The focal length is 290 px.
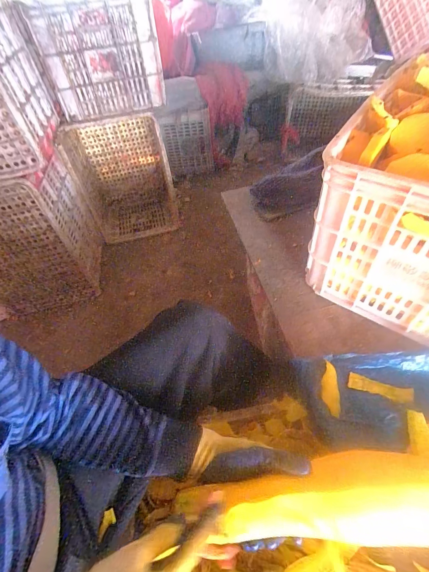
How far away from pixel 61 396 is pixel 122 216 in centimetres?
116.9

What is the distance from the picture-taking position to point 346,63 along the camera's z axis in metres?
1.313

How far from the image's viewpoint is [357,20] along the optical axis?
4.872 ft

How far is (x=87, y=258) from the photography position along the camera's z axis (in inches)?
40.99

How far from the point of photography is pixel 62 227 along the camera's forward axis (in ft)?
3.027

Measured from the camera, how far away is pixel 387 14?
1.311 meters

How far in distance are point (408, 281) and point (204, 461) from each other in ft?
1.343

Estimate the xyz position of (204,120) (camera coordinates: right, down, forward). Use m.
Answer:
(-0.048, -0.797, 1.385)

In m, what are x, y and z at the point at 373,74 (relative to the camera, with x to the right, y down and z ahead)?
(0.736, -0.979, 1.329)

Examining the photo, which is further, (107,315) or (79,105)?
(107,315)

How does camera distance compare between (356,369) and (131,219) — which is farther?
(131,219)

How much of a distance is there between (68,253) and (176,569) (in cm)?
93.0

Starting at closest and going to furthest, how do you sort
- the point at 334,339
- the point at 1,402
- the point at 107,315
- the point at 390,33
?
the point at 1,402 → the point at 334,339 → the point at 107,315 → the point at 390,33

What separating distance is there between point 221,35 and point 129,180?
0.758 meters

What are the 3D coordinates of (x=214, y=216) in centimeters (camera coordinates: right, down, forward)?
(-0.1, -32.4, 134.0)

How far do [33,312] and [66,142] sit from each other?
623mm

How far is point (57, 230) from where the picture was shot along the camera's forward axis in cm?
87.5

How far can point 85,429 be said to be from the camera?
0.379m

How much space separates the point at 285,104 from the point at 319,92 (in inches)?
6.29

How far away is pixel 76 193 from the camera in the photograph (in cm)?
106.0

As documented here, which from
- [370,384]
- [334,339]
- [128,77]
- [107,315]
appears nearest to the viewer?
[370,384]

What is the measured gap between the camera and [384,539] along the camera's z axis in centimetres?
32.6
